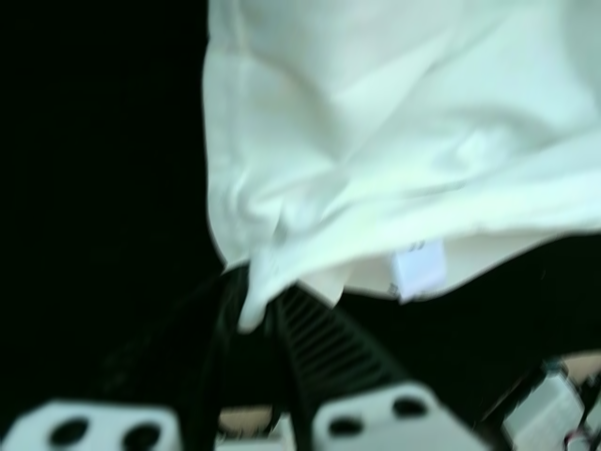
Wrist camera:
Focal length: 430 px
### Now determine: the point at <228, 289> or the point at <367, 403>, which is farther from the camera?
Farther: the point at <228, 289>

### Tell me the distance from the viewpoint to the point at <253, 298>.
Roughly 12.5 cm.

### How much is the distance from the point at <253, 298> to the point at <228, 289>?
I'd say 0.9 cm.

